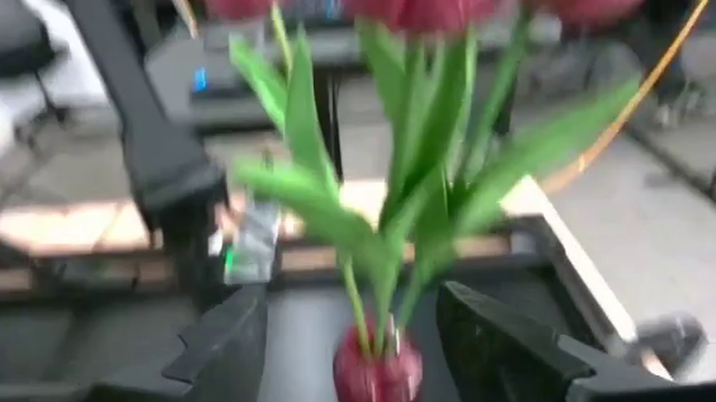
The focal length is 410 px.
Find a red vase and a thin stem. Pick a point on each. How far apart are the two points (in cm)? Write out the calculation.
Red vase: at (377, 382), depth ≈ 22.4 cm
Thin stem: at (366, 350), depth ≈ 22.6 cm
Offset across the image ≈ 1.8 cm
Depth offset = 22.6 - 22.4 = 0.2 cm
Total distance = sqrt(offset across the image^2 + depth offset^2) = sqrt(1.8^2 + 0.2^2) = 1.8 cm
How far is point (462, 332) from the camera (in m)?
0.09
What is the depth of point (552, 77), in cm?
284.5
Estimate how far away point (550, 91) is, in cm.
283.9
